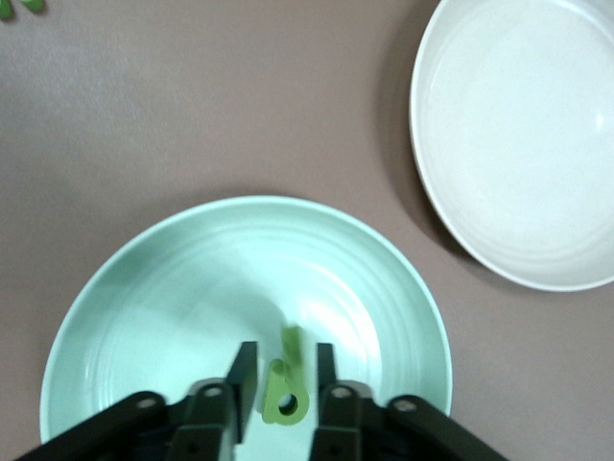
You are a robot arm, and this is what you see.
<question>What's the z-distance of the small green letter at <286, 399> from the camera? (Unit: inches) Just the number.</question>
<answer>7.9</answer>
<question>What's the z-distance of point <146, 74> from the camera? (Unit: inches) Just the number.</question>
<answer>7.5</answer>
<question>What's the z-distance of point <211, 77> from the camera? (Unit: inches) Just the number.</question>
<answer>7.7</answer>
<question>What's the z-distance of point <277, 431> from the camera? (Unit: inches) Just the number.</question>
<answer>8.1</answer>
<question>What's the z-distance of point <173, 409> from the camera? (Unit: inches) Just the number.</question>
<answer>4.6</answer>
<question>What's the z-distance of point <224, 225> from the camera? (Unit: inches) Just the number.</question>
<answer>7.2</answer>
